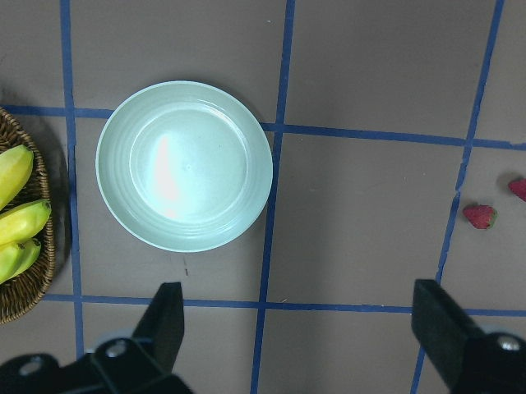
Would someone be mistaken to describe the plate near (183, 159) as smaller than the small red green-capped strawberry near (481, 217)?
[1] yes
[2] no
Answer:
1
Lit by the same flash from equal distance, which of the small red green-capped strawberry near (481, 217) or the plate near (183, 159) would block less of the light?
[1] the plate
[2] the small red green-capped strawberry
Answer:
2
